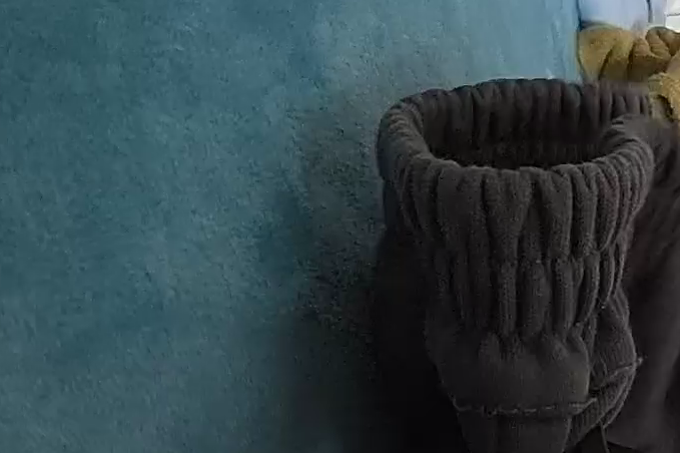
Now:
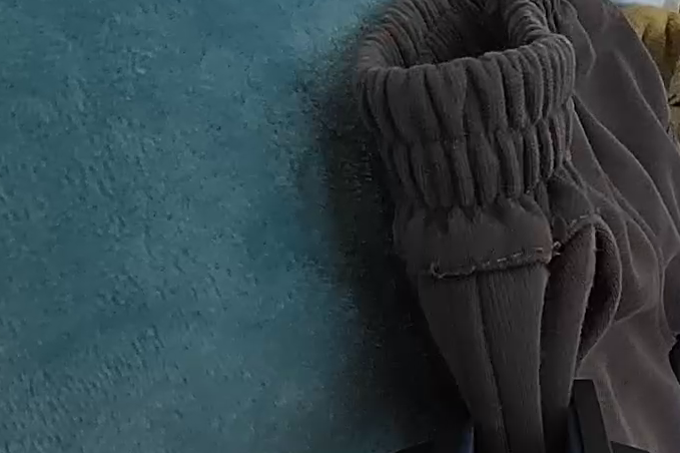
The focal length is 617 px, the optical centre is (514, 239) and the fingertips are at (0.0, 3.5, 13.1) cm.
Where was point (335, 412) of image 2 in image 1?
[320, 419]
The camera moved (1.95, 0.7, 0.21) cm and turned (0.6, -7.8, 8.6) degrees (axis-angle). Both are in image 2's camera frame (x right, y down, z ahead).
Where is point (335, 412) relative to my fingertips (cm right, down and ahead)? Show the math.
Same point in image 1: (320, 419)
Lens distortion: noticeable, but triangulation still works here
Corrected for the turn = (320, 419) rotated by (-0.6, 7.8, -8.6) degrees = (437, 441)
Disparity in x = 437 - 335 = 102 px
Pixels from centre = 437 - 514 = -77 px
Depth = (focal length * move right - pixels from centre * move ahead) / disparity = (617 * 1.95 - (-77) * 0.21) / 102 = (1203.15 - (-16.17)) / 102 = 1219.32 / 102 = 12.0 cm
Right of the camera: about -3.7 cm
Down from the camera: about 3.6 cm
Offset = (right, down, depth) - fingertips = (-3.7, 3.6, 12.0) - (0.0, 3.5, 13.1) = (-3.7, 0.1, -1.1) cm
Would closing now pinch that exact spot? maybe
